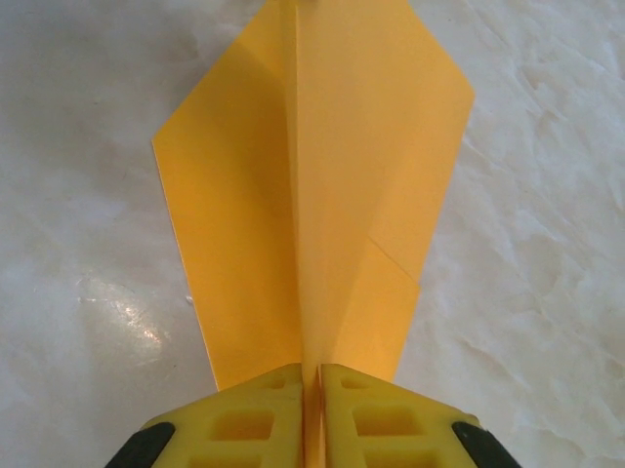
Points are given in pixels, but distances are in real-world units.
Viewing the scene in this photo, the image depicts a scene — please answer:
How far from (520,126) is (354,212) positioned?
0.338 feet

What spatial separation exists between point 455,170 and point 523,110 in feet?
0.197

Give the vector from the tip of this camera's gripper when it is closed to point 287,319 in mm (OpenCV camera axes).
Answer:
(-8, -11, 20)

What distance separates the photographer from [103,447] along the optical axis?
0.091m

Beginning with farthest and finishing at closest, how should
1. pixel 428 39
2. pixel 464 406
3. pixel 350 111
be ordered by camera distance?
pixel 428 39 > pixel 350 111 > pixel 464 406

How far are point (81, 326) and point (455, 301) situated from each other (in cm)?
11.6

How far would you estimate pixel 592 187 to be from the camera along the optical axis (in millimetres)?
178

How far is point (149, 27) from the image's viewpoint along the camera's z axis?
0.133 metres

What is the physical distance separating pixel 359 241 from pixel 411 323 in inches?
1.26

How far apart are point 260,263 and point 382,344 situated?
0.149 ft

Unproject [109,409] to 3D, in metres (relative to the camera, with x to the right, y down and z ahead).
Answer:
(-0.050, 0.042, 0.094)

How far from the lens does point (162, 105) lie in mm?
125

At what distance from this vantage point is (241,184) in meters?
0.122

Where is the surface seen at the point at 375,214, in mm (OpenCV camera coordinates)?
(22, -8, 133)

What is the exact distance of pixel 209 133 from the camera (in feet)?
0.410

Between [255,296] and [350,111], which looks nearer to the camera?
[255,296]

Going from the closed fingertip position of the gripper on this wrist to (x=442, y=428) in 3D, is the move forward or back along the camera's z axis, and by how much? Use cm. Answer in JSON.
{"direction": "back", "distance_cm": 3.1}

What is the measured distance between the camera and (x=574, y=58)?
209mm

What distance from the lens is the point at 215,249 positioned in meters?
0.114

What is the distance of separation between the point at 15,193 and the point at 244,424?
8.8 cm

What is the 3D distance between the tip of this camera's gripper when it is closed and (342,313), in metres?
0.029

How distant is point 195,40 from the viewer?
0.137m

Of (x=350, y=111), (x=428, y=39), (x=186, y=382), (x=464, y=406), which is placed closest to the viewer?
(x=186, y=382)

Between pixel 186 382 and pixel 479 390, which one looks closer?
pixel 186 382

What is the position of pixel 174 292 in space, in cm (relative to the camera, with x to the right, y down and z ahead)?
(-3.9, 1.5, 10.7)

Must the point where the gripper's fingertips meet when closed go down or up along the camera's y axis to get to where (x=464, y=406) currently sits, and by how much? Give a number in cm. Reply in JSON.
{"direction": "down", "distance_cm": 1.9}

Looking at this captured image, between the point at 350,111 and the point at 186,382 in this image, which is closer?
the point at 186,382
